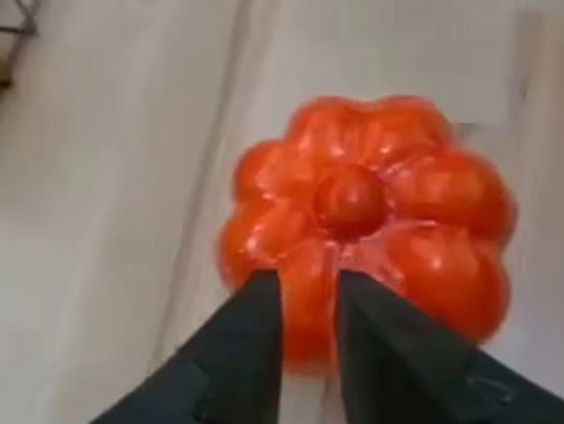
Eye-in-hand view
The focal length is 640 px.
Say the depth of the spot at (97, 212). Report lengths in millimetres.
228 millimetres.
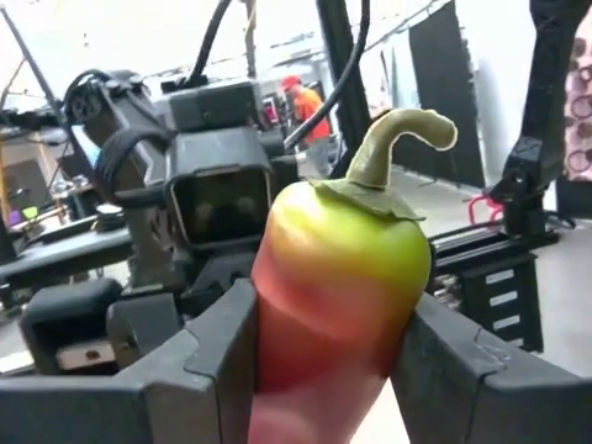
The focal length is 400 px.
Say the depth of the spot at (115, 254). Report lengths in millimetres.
943 millimetres.
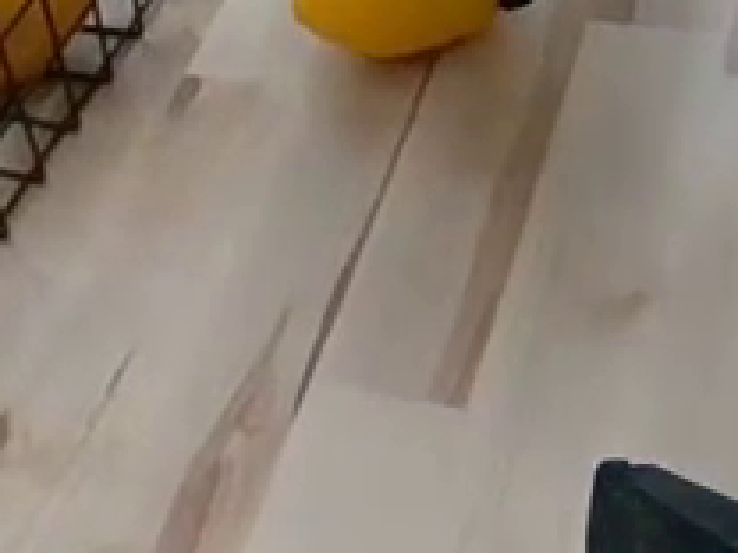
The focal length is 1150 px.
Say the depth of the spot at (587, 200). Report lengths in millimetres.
354 millimetres.
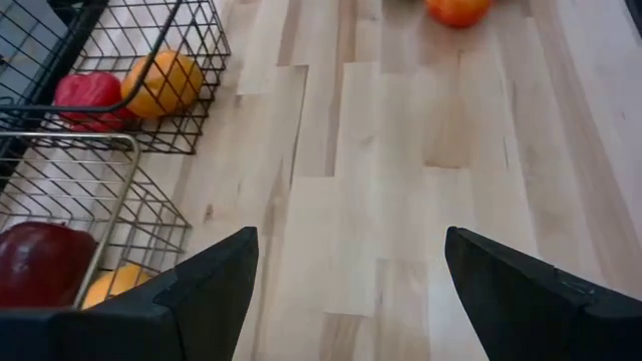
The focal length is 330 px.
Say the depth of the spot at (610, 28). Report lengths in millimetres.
355 millimetres.
